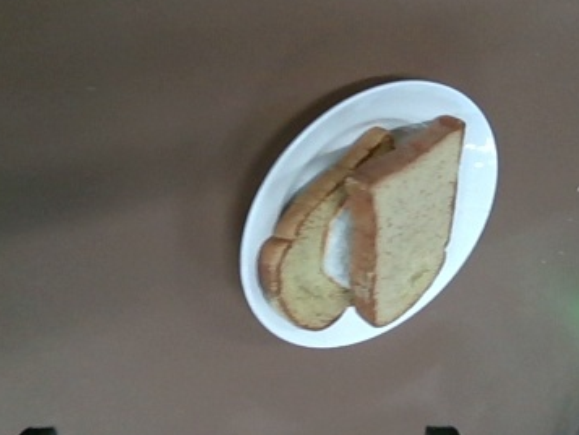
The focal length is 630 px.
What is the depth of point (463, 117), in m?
0.458
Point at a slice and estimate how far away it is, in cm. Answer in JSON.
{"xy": [401, 192], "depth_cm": 40.8}
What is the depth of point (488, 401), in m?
0.748
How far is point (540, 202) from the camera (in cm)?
61.0
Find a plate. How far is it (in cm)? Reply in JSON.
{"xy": [404, 103], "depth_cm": 43.4}
